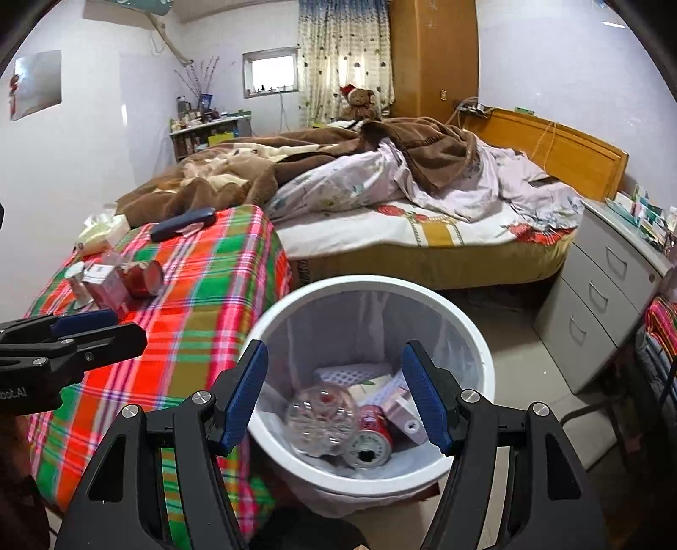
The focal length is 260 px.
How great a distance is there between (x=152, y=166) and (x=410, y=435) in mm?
2382

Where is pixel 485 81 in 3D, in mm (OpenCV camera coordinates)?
(1193, -1541, 1303)

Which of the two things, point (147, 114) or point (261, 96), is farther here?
point (261, 96)

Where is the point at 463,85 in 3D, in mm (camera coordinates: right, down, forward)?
(1047, -1543, 1428)

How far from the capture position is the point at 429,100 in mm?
1531

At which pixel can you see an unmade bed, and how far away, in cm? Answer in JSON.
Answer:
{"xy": [402, 199], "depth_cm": 81.6}

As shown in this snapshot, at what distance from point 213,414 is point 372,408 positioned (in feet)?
0.814

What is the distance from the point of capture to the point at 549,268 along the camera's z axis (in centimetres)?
65.9

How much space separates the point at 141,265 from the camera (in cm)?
28.4

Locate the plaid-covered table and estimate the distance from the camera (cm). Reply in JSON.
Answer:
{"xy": [199, 305], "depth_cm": 29.0}

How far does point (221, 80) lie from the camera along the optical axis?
188.7 cm

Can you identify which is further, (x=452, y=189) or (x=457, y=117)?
(x=457, y=117)

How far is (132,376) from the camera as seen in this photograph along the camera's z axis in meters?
0.205

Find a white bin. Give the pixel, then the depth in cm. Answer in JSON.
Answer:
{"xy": [482, 351], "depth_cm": 21.5}

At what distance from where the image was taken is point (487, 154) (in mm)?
870

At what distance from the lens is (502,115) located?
117.2 cm

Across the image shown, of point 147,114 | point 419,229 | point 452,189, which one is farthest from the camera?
point 147,114

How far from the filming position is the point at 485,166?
0.857 m

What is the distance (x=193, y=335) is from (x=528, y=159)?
1.650m

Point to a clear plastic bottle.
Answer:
[320,417]

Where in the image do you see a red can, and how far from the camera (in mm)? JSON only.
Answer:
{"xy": [369, 442], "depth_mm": 214}

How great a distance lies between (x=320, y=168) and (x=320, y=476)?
0.708 metres
